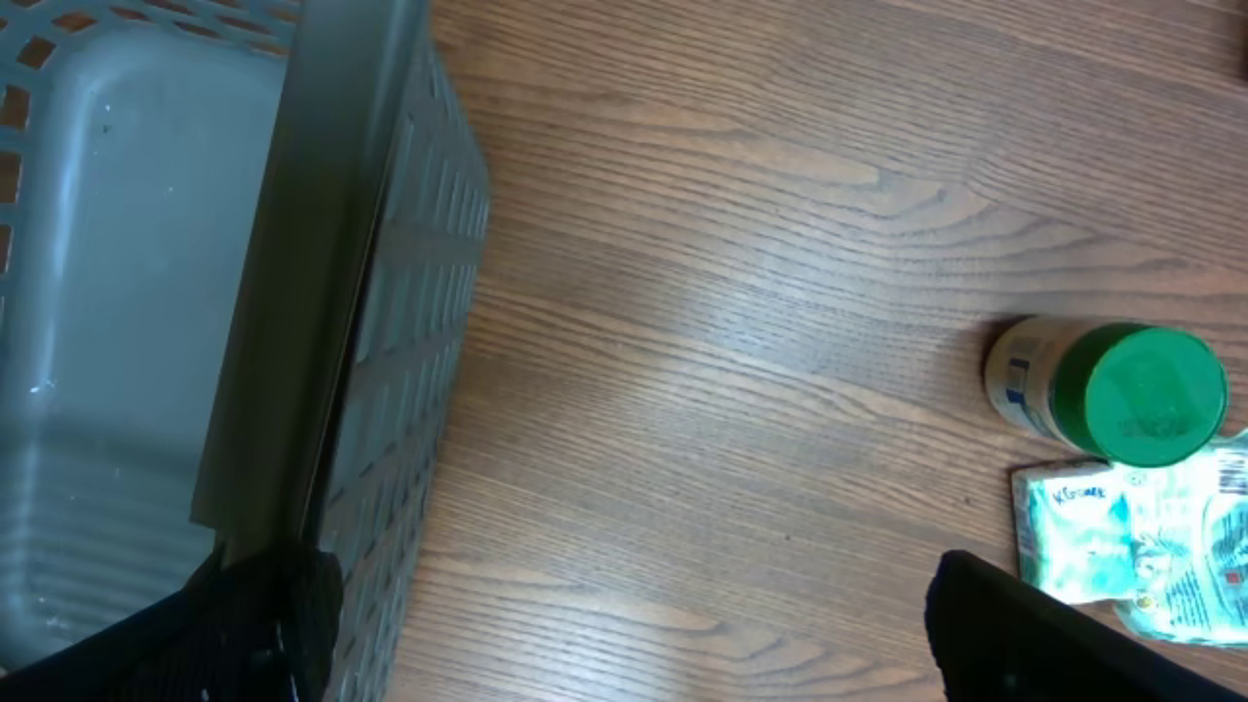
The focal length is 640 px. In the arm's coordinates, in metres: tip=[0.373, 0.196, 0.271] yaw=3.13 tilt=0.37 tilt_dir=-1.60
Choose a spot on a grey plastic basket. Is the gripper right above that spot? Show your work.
Grey plastic basket: at (326, 236)
Spot straight below the gripper: (621, 368)
Error right in the picture ≈ -0.047 m
Error up in the picture ≈ 0.050 m
Picture right, in the arm's axes = (cos(yaw), sin(yaw)) = (cos(3.13), sin(3.13)) = (-1.000, 0.012)
Picture up, in the arm's axes = (-sin(yaw), cos(yaw)) = (-0.012, -1.000)
Move = error right · picture right + error up · picture up = -0.047 · (-1.000, 0.012) + 0.050 · (-0.012, -1.000) = (0.046, -0.051) m
Goal = tip + move = (0.373, 0.196) + (0.046, -0.051) = (0.419, 0.145) m
Length of the move = √(0.046² + (-0.051)²) = 0.069 m
Lined up (within 0.02 m)? 0.069 ≥ 0.02, so no
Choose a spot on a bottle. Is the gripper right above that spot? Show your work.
Bottle: at (1112, 387)
Spot straight below the gripper: (621, 368)
Error right in the picture ≈ 0.223 m
Error up in the picture ≈ 0.005 m (as if seen from straight overhead; perspective puts the point's pixel below the landing spot)
Picture right, in the arm's axes = (cos(yaw), sin(yaw)) = (cos(3.13), sin(3.13)) = (-1.000, 0.012)
Picture up, in the arm's axes = (-sin(yaw), cos(yaw)) = (-0.012, -1.000)
Move = error right · picture right + error up · picture up = 0.223 · (-1.000, 0.012) + 0.005 · (-0.012, -1.000) = (-0.223, -0.002) m
Goal = tip + move = (0.373, 0.196) + (-0.223, -0.002) = (0.150, 0.194) m
Length of the move = √((-0.223)² + (-0.002)²) = 0.223 m
Lined up (within 0.02 m)? 0.223 ≥ 0.02, so no
